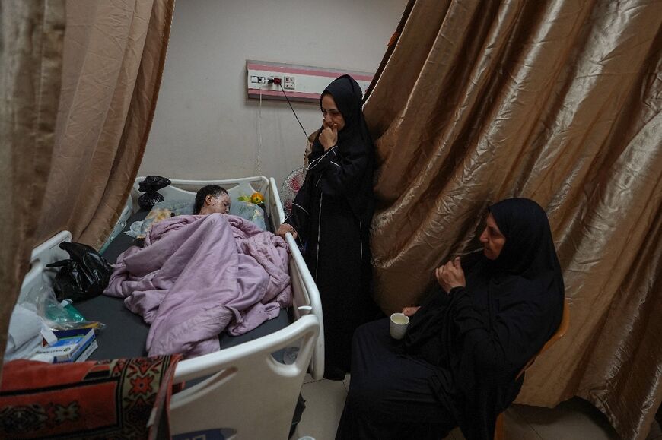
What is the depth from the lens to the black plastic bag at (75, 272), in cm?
131.1
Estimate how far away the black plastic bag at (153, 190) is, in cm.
228.3
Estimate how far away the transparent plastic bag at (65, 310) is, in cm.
121.0
